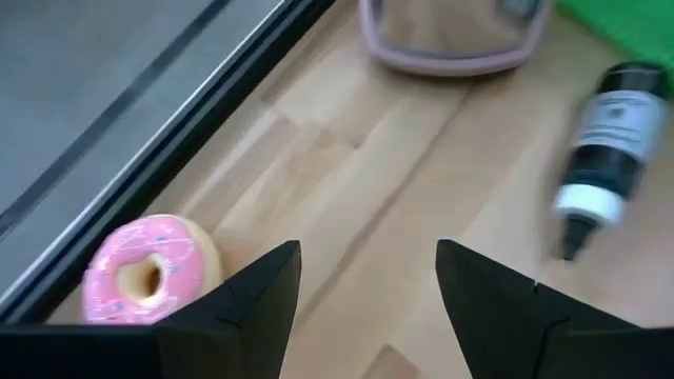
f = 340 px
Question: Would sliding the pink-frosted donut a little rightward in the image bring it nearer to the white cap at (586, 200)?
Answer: yes

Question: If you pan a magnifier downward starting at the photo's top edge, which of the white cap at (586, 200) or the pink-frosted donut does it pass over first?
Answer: the white cap

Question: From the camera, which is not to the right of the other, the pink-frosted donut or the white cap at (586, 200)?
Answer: the pink-frosted donut

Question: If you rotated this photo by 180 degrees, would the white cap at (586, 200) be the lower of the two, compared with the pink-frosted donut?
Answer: yes

